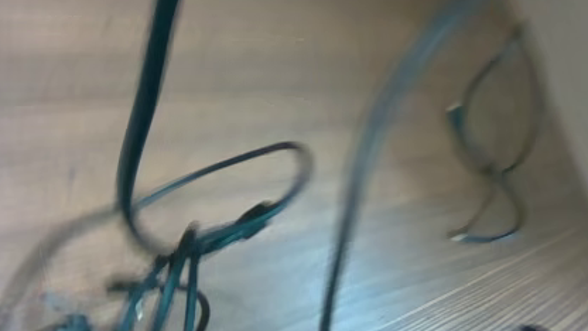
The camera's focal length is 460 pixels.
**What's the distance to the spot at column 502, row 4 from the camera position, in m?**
0.834

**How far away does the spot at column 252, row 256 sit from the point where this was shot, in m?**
0.423

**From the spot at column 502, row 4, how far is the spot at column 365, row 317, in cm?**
66.0

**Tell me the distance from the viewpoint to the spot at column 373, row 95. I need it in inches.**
22.7

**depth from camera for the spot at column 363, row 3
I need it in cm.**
62.6

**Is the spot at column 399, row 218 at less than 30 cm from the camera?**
No.

